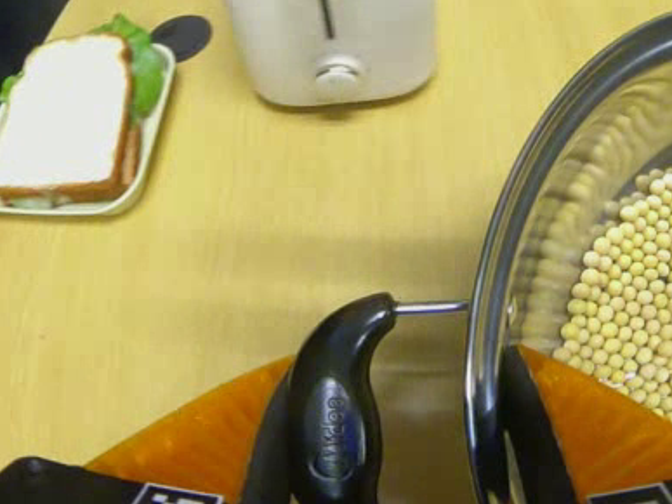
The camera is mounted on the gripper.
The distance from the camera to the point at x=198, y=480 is 0.096 meters.
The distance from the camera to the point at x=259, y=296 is 0.284 meters.
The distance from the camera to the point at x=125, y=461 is 0.099 meters.
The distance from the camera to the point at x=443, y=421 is 0.244 meters.
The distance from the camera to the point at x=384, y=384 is 0.257 meters.
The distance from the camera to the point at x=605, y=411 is 0.108 meters.
